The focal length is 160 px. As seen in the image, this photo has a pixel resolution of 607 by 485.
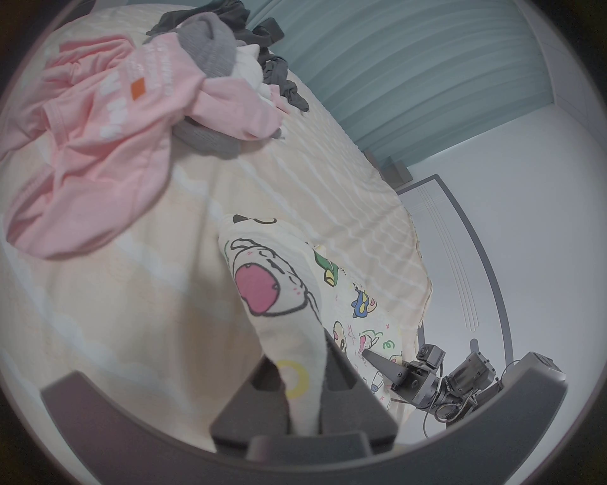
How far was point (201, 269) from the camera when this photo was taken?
0.120m

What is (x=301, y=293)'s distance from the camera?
68 millimetres

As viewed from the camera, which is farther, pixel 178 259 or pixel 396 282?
pixel 396 282

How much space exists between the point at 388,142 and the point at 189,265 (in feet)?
5.523

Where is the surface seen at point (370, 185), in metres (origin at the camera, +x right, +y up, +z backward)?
(0.305, 0.256, -0.678)

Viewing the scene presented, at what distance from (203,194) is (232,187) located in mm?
35

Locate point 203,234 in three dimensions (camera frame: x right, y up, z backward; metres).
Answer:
(-0.086, 0.007, -0.129)

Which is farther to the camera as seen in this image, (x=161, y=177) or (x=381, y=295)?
(x=381, y=295)

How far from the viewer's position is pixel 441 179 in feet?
3.231

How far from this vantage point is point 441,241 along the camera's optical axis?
0.805 meters

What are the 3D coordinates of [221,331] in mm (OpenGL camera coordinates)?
(-64, -71, -112)

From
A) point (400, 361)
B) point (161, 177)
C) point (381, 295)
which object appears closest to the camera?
point (161, 177)

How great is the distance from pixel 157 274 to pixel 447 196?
142.6cm

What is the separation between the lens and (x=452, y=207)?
0.837 m

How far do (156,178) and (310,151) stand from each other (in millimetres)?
338

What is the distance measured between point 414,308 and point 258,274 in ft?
1.970

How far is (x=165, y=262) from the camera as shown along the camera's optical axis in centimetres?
10.1

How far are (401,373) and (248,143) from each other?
0.389 m

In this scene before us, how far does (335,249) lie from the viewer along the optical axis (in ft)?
0.923

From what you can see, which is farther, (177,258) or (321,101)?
(321,101)

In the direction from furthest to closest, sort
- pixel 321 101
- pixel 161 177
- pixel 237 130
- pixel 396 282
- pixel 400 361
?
pixel 321 101 > pixel 396 282 > pixel 400 361 > pixel 237 130 > pixel 161 177

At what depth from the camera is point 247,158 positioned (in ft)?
0.643

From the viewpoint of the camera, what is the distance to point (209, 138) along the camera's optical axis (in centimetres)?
13.1
